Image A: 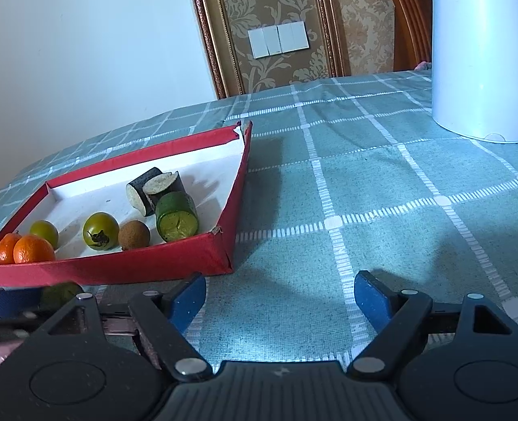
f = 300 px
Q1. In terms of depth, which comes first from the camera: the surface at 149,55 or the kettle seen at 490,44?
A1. Pretty sure it's the kettle seen at 490,44.

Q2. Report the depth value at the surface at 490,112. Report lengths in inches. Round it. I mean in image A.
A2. It's about 9 inches away.

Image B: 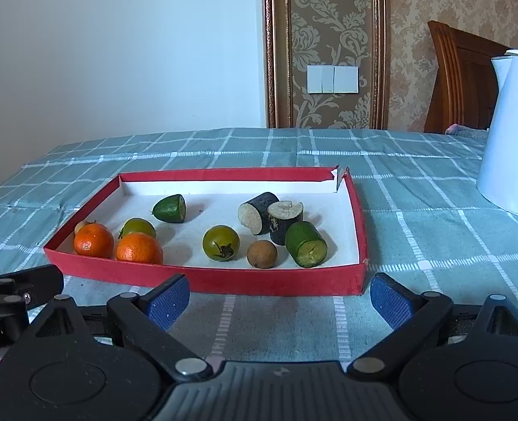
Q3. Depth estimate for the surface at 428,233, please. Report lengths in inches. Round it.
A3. The camera is 12 inches from the surface at 428,233.

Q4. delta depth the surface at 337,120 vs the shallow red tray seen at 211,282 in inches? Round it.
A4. I'd say 27 inches.

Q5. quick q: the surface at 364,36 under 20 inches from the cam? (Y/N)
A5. N

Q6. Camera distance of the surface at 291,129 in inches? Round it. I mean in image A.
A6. Its depth is about 15 inches.

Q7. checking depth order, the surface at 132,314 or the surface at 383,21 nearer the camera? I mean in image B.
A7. That's the surface at 132,314.

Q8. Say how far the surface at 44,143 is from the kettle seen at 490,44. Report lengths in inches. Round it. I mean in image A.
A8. That's roughly 47 inches.

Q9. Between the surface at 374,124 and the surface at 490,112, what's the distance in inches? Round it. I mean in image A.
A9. Somewhere around 6 inches.

